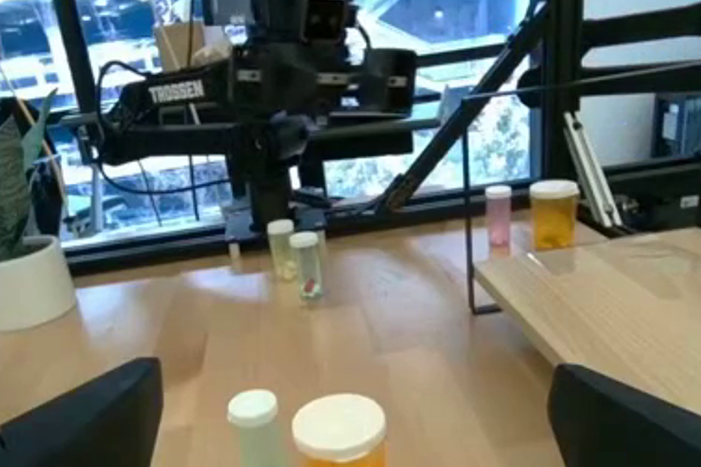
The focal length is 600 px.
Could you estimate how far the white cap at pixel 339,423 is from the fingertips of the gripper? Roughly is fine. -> The fingertips are 19 cm from the white cap at pixel 339,423.
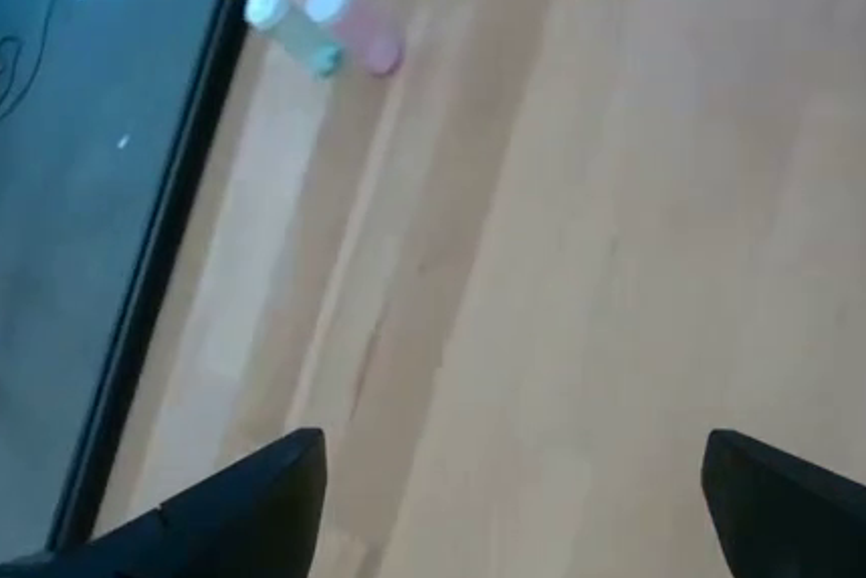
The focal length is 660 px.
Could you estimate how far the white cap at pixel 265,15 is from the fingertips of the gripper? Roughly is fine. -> The fingertips are 37 cm from the white cap at pixel 265,15.
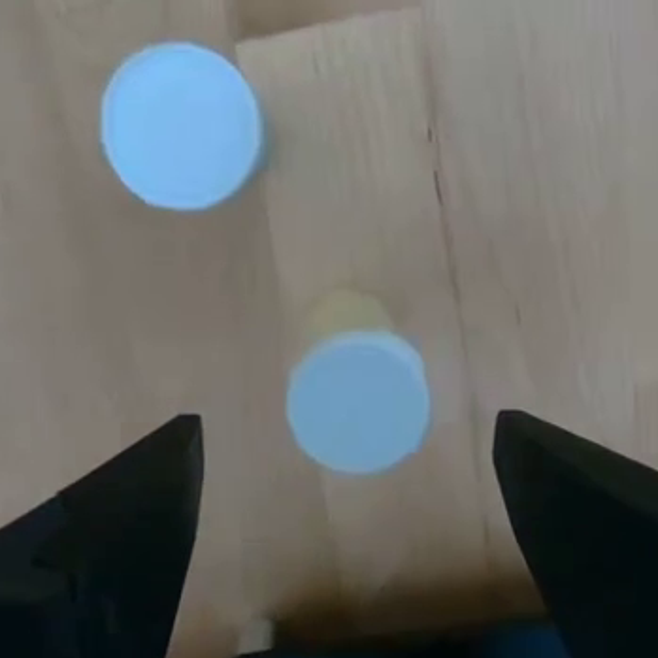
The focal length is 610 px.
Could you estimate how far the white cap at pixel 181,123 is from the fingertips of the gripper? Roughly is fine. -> The fingertips are 6 cm from the white cap at pixel 181,123.
